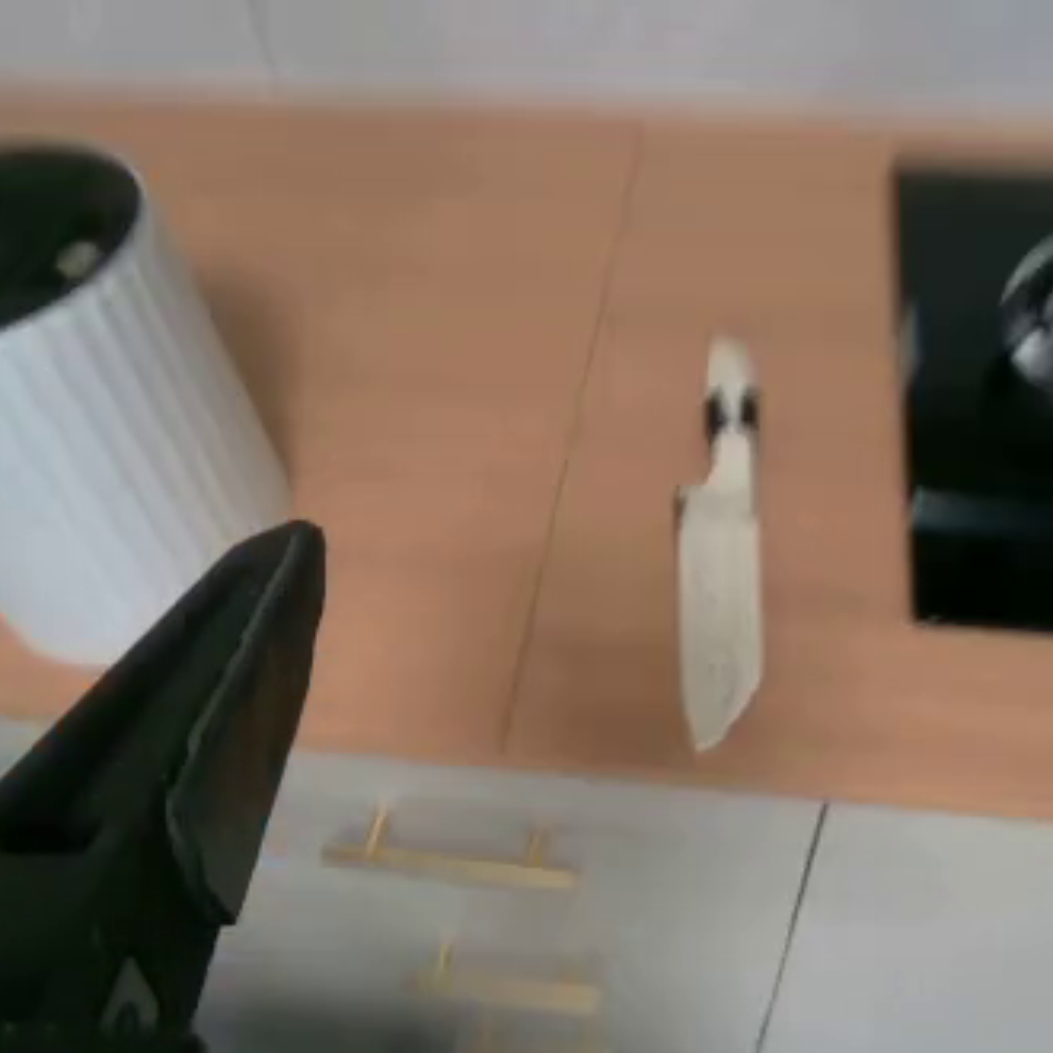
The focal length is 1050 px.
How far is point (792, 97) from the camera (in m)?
0.79
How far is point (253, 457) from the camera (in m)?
0.51
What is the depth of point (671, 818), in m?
0.53
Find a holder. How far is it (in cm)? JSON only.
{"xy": [23, 400], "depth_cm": 38.3}
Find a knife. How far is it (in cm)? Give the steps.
Location: (722, 591)
Edges: (678, 545), (761, 545)
Span in the image = 761 - 678 = 83 px
Actual span ~ 4.2 cm
Depth = focal length * actual span / span in the image = 1050 * 4.2 / 83 = 53.1 cm
